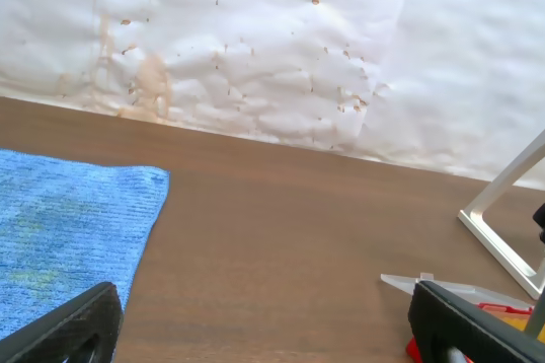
Prompt: In this wrist-cam shot, is the blue cloth near 47,219 on the left or the right side of the fingers? Answer in a sentence.
Response: That's left.

Prompt: Is the blue cloth near 47,219 still farther away than 50 cm along the line the tool tip is pointing? (yes/no)
Response: no

